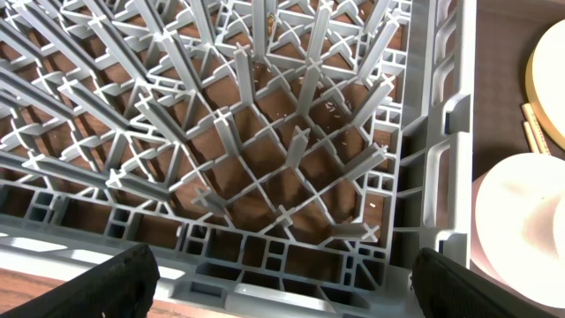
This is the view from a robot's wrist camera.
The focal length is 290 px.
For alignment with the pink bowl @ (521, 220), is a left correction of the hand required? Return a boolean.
False

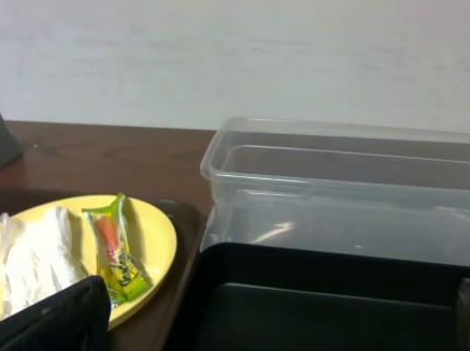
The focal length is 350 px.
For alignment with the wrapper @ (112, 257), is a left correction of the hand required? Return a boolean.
True

